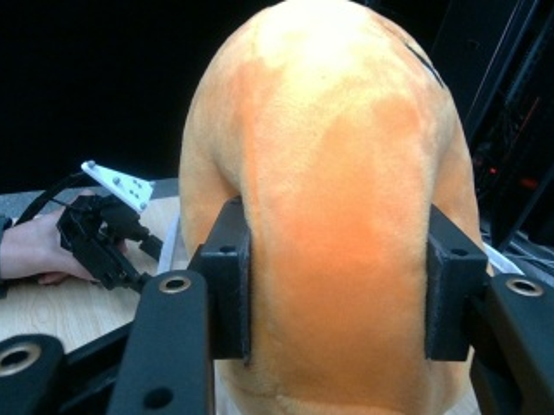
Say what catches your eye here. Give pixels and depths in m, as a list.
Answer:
- orange plush toy (338,199): 0.078 m

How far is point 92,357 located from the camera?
0.215ft

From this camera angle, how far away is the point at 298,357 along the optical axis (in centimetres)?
8.2

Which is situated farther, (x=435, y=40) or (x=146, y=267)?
(x=435, y=40)

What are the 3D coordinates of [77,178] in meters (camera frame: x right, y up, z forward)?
(-0.216, 0.031, 0.412)

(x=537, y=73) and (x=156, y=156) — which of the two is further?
(x=537, y=73)

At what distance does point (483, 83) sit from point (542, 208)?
807 mm

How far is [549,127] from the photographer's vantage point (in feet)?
5.32

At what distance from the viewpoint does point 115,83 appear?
46.91 inches

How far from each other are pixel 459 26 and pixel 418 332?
1.61 meters

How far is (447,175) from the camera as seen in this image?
0.342ft

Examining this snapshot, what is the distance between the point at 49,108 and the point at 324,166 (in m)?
1.31

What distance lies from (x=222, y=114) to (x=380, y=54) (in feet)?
0.13

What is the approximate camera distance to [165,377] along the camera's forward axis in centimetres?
5.1

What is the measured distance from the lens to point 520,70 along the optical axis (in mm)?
1709

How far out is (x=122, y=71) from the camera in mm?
1180

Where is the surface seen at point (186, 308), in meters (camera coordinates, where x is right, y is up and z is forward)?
(-0.015, -0.017, 0.064)

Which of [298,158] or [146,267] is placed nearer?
[298,158]
